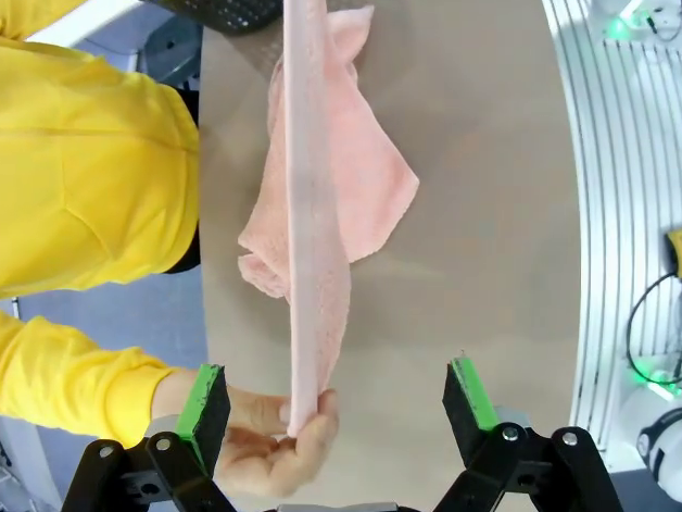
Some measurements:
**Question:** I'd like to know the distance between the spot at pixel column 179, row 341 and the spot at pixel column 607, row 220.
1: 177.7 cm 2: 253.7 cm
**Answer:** 1

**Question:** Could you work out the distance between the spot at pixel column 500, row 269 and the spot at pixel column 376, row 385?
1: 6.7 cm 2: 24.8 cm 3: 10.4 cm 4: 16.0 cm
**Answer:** 2

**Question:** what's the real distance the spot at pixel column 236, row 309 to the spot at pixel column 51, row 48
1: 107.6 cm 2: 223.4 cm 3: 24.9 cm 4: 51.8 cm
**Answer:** 4

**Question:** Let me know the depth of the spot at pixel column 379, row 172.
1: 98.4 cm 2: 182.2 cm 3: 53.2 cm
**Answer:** 3

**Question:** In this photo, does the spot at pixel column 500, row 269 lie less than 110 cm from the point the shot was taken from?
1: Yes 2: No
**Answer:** 1

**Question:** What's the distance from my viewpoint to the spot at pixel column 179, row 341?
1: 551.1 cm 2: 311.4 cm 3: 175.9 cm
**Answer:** 3

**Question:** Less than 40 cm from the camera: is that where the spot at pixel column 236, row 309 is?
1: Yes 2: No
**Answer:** 2

